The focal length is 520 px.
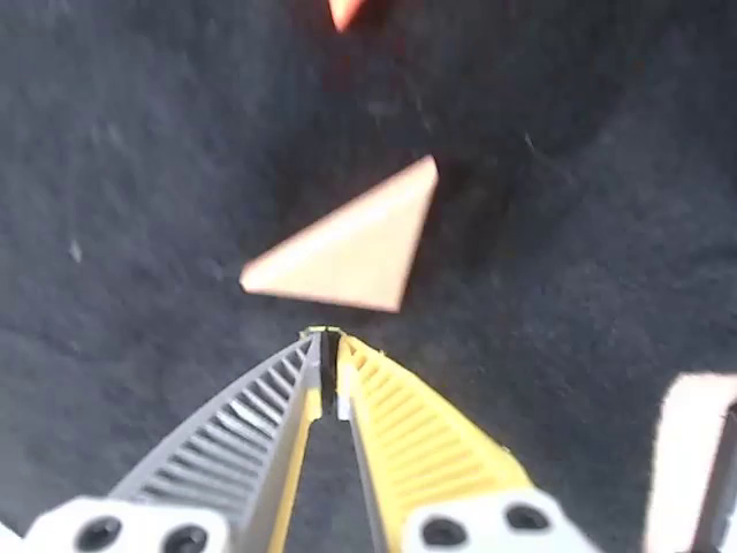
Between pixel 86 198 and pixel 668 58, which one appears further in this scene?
pixel 86 198

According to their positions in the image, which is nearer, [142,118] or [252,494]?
[252,494]

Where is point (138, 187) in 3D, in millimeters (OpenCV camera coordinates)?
(-53, -21, 122)

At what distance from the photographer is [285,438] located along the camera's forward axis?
0.315 ft

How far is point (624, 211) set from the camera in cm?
11.5

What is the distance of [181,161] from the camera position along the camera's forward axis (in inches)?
4.67

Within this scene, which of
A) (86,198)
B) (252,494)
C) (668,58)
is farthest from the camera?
(86,198)

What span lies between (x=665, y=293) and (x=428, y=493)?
0.256 ft

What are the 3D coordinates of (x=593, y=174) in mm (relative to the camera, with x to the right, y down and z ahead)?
(49, -22, 112)

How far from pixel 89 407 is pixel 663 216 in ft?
0.519

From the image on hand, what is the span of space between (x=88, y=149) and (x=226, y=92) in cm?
3.6

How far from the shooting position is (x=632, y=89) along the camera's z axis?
105 mm

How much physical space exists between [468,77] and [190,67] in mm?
58

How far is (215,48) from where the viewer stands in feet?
0.354

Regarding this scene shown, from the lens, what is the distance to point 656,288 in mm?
122

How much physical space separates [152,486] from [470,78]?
0.094 m

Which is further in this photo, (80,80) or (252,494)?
(80,80)

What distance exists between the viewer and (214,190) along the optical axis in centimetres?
12.1

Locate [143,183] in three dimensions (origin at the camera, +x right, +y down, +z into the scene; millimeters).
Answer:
(-52, -22, 121)

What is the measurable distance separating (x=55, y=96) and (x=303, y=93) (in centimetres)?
5.5

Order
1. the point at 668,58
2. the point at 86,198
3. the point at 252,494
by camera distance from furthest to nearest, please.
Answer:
1. the point at 86,198
2. the point at 668,58
3. the point at 252,494

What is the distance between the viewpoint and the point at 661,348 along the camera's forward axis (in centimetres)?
12.8

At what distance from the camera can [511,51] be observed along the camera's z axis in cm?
10.3
